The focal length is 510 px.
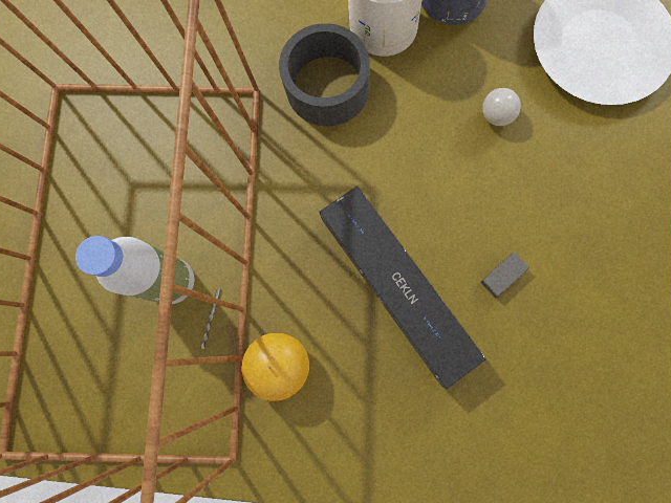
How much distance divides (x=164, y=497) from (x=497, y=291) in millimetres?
1043

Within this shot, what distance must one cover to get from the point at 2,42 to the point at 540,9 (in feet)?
1.829

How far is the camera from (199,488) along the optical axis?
0.402 metres

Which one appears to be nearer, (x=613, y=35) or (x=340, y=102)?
(x=340, y=102)

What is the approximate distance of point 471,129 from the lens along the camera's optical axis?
1.839ft

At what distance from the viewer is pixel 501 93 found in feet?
1.724

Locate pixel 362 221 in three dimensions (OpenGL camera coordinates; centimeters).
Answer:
(2.7, 3.0, -51.0)

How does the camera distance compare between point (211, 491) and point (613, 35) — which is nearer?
point (211, 491)

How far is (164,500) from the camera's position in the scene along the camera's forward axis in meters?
1.211

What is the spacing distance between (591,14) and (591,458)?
0.489m

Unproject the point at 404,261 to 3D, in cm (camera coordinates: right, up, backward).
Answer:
(6.8, -1.0, -49.9)

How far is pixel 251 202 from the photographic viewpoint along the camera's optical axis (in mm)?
552

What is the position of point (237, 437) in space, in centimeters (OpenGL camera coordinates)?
(-9.6, -18.3, -50.9)

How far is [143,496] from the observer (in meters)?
0.311

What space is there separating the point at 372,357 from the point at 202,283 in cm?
19.5

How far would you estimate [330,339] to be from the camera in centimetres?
52.8

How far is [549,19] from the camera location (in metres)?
0.566

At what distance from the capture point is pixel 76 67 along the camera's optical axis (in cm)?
55.0

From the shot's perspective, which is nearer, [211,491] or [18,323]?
[211,491]

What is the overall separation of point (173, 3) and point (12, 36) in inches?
7.45

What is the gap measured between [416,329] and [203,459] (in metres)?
0.243
